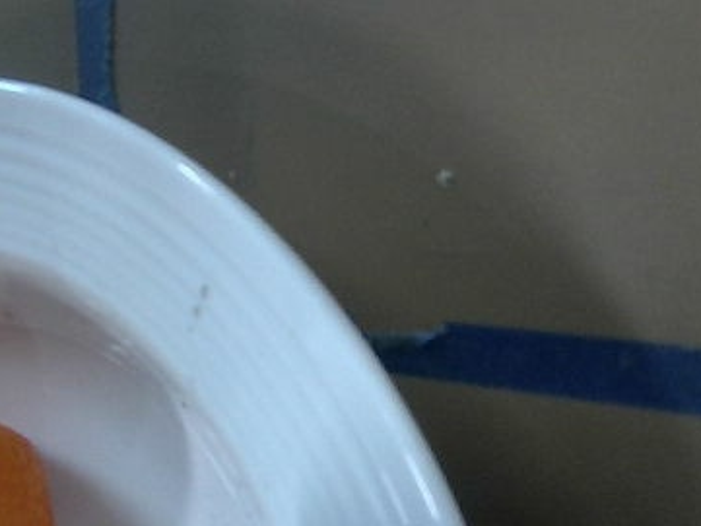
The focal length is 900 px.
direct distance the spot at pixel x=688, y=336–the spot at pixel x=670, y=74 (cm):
3.6
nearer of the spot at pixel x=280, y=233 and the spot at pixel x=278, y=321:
spot at pixel x=278, y=321
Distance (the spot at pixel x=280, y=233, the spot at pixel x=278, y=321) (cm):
3.7
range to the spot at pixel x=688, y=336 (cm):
13.2
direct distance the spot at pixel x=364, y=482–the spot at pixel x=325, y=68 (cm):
6.9
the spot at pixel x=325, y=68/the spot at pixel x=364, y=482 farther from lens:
spot at pixel x=325, y=68
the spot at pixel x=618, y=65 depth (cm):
13.1
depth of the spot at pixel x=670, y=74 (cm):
12.9
